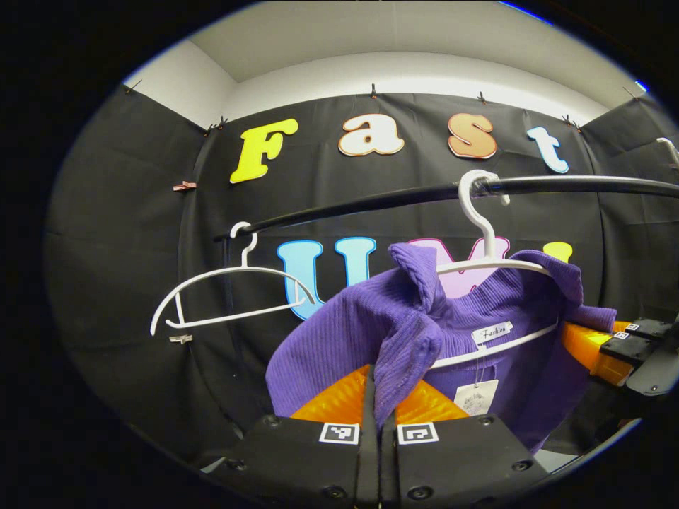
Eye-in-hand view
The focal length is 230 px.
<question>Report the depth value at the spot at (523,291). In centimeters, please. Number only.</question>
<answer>18.6</answer>
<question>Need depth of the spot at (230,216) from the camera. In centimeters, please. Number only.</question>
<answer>83.5</answer>
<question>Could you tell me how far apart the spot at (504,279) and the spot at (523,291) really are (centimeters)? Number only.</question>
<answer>2.8</answer>
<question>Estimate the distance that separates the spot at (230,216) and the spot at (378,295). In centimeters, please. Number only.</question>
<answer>85.8</answer>
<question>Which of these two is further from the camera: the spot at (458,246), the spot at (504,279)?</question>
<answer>spot at (458,246)</answer>
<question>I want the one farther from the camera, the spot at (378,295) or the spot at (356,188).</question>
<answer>spot at (356,188)</answer>
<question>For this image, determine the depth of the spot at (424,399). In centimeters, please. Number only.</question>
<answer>8.6</answer>
